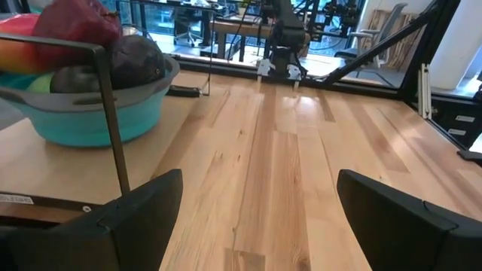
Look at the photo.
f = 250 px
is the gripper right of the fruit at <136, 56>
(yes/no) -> yes
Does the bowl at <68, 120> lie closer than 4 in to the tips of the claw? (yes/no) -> no
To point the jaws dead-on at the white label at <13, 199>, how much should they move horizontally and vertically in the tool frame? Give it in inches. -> left by 9 in, then down by 3 in
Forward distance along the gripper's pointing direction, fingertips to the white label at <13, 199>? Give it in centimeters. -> 9 cm
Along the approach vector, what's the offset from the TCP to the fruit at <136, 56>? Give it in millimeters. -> 156 mm
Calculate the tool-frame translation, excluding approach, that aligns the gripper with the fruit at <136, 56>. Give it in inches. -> left by 5 in, then up by 2 in
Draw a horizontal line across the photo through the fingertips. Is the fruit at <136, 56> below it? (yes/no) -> no
